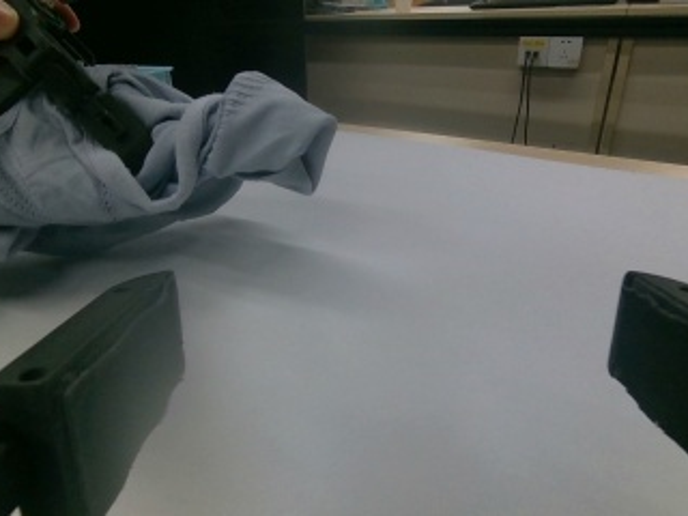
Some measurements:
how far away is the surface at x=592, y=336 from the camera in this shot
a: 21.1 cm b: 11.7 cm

a: 21.1 cm

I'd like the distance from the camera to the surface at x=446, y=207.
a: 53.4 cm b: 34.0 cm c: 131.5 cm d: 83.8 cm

b: 34.0 cm

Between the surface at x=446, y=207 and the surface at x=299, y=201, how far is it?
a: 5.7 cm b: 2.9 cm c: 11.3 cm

c: 11.3 cm

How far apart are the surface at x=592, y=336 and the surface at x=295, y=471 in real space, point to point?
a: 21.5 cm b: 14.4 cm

b: 14.4 cm

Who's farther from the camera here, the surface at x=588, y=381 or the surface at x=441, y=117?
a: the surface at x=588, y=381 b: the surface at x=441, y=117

b: the surface at x=441, y=117

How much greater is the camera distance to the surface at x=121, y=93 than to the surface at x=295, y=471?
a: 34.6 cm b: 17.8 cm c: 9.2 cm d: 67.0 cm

c: 9.2 cm

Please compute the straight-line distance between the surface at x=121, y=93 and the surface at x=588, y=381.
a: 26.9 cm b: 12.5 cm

a: 26.9 cm

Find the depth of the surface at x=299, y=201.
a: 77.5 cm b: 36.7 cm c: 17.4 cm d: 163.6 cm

b: 36.7 cm

